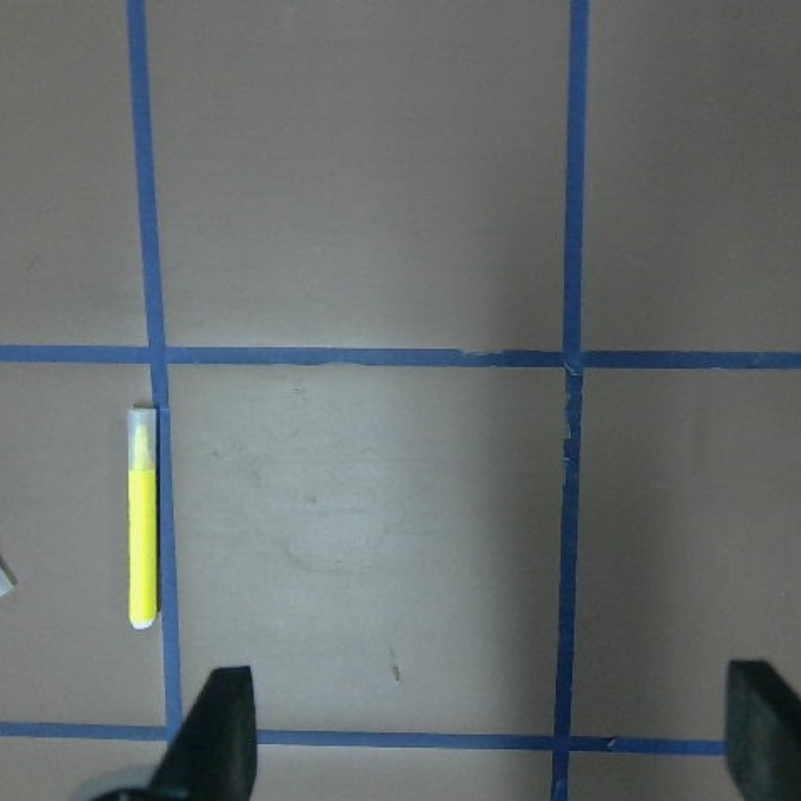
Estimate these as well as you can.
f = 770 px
You're looking through the wrist camera. How would you move to aim straight at the yellow pen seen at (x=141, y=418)? Reply in plain English.
You'd go 7.1 inches left and 0.6 inches up.

If the hand keeps moving straight where it points, how far until the fingertips are level with the yellow pen? Reply in plain English.
Approximately 11.5 inches.

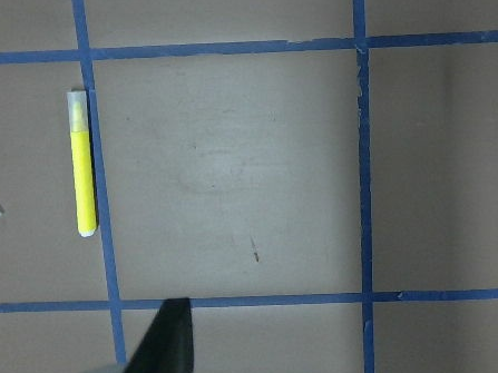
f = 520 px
If the hand keeps moving straight where it points, how far until the fingertips are level with the yellow pen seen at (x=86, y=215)? Reply in plain English.
Approximately 11.9 inches.

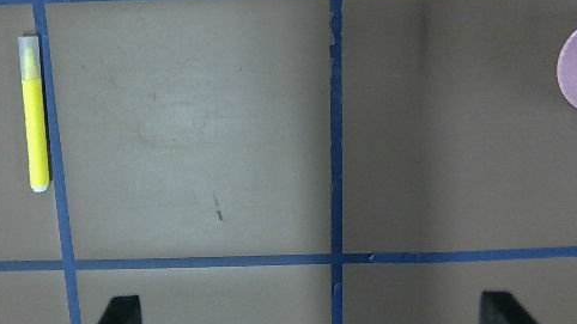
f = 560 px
If the hand keeps moving straight where it points, how far until the fingertips are level with the yellow pen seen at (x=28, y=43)? Reply in plain English.
Approximately 11.9 inches.

